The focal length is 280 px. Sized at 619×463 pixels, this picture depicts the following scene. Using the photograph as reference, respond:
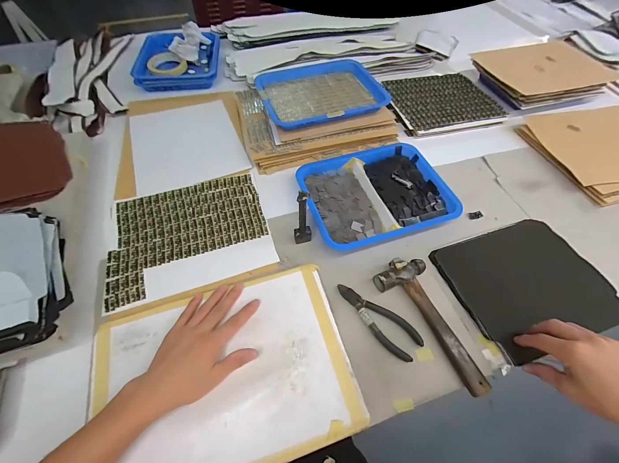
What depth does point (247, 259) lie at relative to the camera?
0.491m

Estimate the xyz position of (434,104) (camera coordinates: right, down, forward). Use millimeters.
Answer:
(321, -327, 720)

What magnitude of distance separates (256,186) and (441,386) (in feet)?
1.540

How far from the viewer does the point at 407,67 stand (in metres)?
0.823

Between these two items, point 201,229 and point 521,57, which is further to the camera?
point 521,57

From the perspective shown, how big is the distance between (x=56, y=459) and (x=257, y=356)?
0.726 ft

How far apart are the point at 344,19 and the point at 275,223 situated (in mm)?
839

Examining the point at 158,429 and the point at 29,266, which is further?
the point at 29,266

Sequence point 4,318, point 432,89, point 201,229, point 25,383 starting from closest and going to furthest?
point 4,318
point 25,383
point 201,229
point 432,89

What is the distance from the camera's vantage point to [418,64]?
33.07 inches

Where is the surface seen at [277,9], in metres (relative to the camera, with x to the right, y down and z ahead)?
(-0.196, -1.389, 1.740)

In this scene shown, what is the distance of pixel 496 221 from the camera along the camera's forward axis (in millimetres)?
545

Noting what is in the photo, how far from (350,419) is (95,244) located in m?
0.485

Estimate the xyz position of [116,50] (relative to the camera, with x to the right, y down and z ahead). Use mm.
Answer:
(-592, -556, 856)

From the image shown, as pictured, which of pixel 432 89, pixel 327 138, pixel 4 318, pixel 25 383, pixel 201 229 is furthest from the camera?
pixel 432 89

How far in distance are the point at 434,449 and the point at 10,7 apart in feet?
7.014

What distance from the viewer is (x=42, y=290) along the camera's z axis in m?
0.357

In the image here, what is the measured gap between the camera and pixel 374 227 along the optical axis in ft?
1.713

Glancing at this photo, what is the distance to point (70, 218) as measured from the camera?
1.515 feet

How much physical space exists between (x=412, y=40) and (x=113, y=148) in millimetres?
950

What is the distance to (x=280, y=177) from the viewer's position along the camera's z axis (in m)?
0.601

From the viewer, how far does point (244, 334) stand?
16.03 inches

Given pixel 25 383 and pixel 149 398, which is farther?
pixel 25 383
